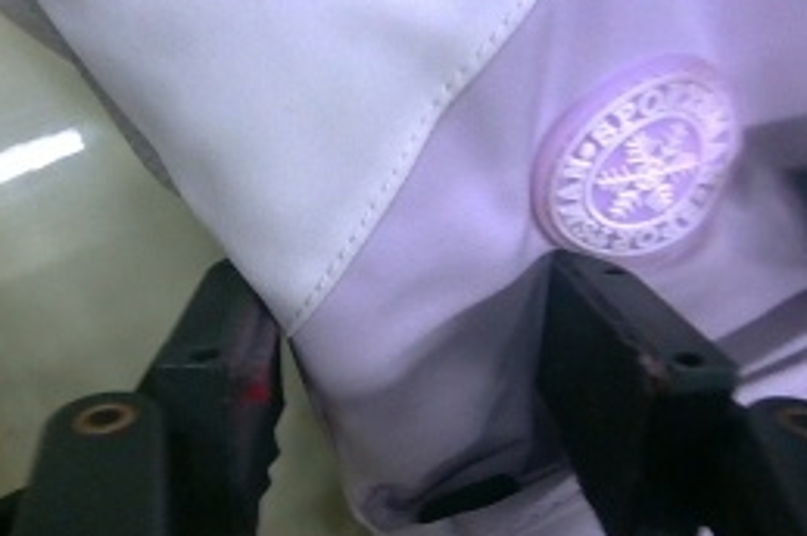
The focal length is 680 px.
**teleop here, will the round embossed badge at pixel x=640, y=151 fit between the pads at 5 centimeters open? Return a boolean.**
true

